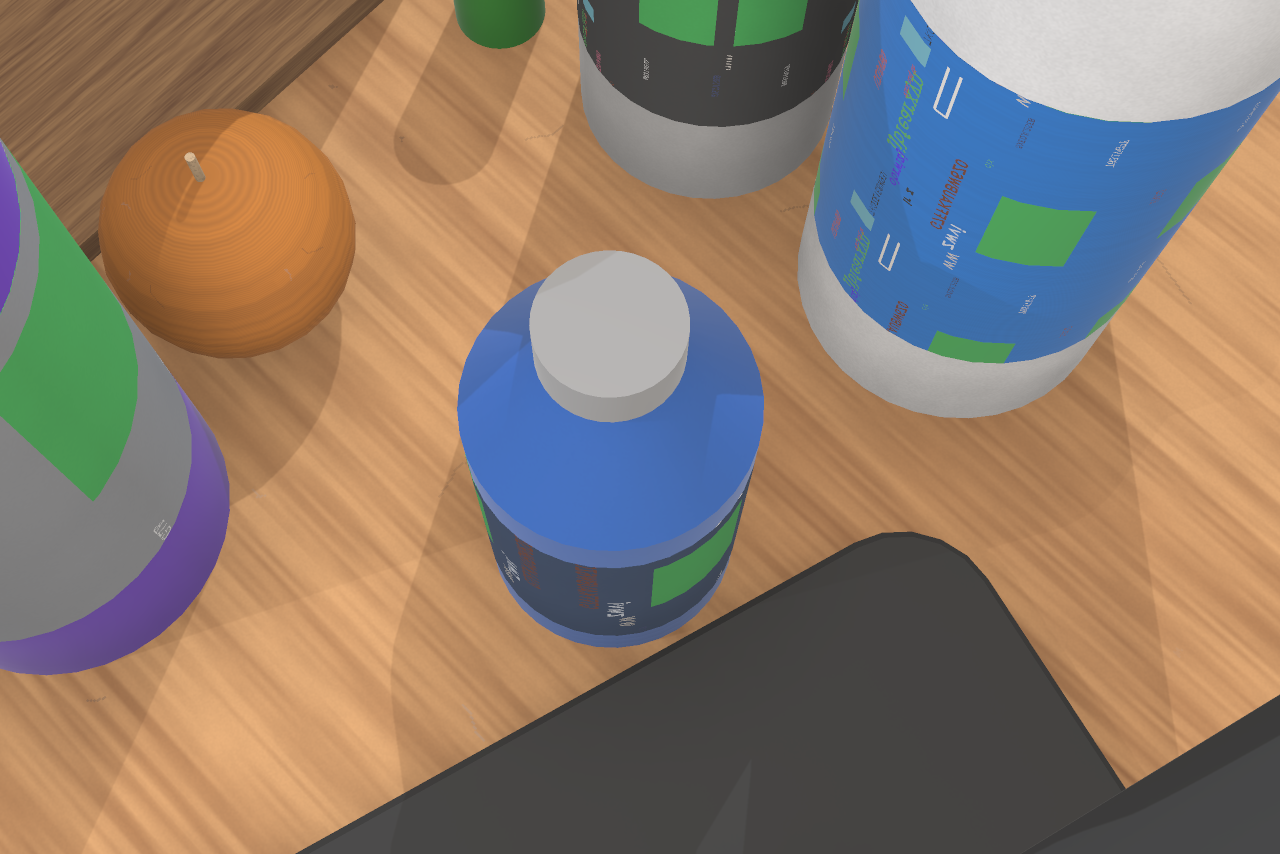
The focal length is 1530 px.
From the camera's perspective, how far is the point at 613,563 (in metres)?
0.323

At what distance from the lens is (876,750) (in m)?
0.385

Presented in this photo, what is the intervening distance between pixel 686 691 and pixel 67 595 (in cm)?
15.0

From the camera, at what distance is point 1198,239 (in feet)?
1.464

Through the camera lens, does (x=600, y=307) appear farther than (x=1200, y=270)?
No

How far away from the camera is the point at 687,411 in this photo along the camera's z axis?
0.303m

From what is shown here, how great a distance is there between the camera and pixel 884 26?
0.306m

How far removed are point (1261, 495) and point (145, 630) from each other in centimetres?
30.0

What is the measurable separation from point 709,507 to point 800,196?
16.2 centimetres

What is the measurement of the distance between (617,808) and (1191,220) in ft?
0.780

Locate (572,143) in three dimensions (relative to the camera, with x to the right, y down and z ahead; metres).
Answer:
(-0.020, -0.084, 0.455)

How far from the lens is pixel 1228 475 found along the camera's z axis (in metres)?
0.422

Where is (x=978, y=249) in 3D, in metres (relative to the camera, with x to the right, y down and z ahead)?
(0.074, -0.039, 0.336)

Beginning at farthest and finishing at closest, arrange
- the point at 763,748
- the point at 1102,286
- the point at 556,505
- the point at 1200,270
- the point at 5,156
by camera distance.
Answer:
the point at 1200,270 → the point at 763,748 → the point at 1102,286 → the point at 556,505 → the point at 5,156

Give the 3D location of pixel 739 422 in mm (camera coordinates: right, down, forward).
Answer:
(21, -1, 316)

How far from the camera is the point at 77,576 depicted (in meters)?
0.343

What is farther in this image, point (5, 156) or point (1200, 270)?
point (1200, 270)

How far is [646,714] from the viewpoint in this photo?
1.270 feet

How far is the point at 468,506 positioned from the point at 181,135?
121 mm

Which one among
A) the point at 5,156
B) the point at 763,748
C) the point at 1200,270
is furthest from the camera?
the point at 1200,270

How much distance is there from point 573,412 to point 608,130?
16.9 cm

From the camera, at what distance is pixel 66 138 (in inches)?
17.39

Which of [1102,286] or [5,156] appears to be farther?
[1102,286]
